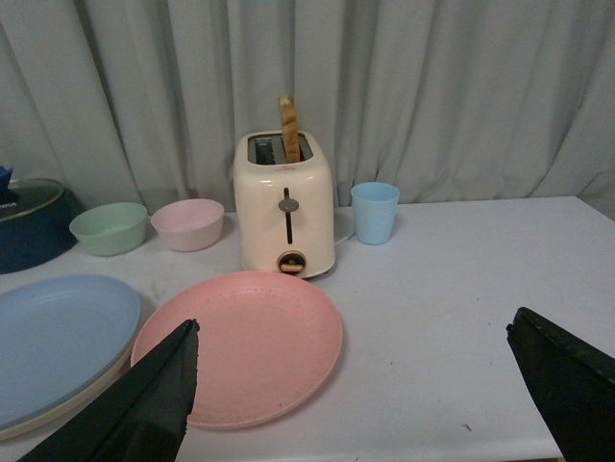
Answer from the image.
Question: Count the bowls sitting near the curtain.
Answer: There are two bowls near the curtain.

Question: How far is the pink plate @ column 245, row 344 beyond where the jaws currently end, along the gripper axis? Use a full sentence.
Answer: The along-axis distance from the fingertips to the pink plate @ column 245, row 344 works out to 24.9 cm.

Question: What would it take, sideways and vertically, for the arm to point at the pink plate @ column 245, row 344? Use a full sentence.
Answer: In the wrist camera view, aligning the jaws with the pink plate @ column 245, row 344 takes a move of 8.2 cm left and 26.5 cm down.

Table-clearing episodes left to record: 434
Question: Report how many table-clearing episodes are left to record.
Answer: There are 434 table-clearing episodes left to record.

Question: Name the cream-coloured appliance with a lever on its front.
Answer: It is a toaster.

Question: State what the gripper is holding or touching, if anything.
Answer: Nothing.

